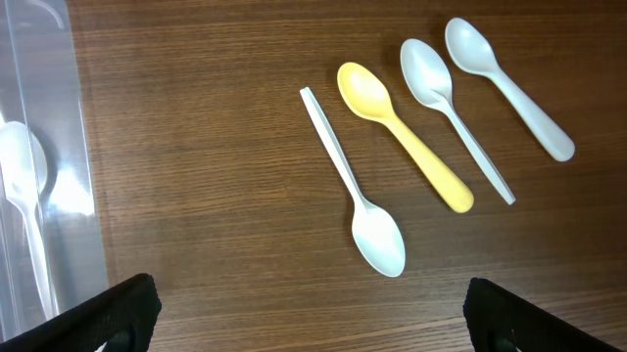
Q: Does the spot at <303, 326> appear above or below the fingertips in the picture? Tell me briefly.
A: The spot at <303, 326> appears below the fingertips in the picture.
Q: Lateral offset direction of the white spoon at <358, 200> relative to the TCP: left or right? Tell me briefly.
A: Right, judging by the image.
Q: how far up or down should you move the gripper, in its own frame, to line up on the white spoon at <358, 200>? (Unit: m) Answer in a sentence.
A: It's 0.055 metres down in the gripper's frame.
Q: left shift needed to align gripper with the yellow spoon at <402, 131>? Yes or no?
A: no
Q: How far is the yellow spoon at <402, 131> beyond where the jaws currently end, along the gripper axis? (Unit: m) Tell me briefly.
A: Close to 0.179 metres.
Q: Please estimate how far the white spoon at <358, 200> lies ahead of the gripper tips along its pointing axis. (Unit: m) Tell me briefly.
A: Approximately 0.155 metres.
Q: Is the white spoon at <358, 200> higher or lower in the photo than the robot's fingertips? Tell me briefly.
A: The white spoon at <358, 200> is higher in the photo.
